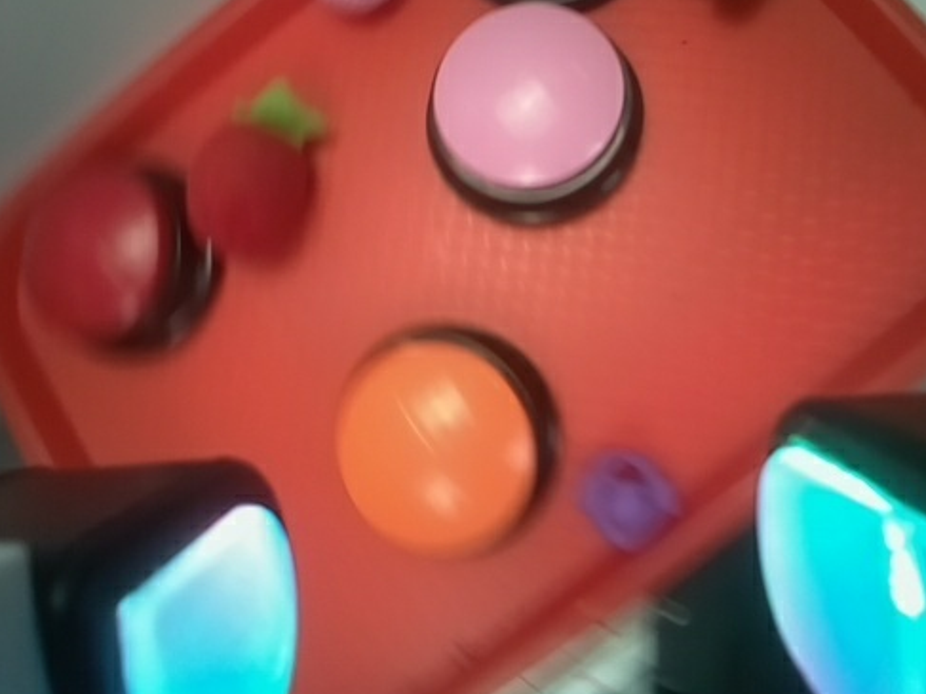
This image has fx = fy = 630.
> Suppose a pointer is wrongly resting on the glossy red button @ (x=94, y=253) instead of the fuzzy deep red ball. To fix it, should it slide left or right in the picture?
Right
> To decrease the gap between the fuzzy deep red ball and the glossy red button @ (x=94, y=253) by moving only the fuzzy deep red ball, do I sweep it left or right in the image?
Left
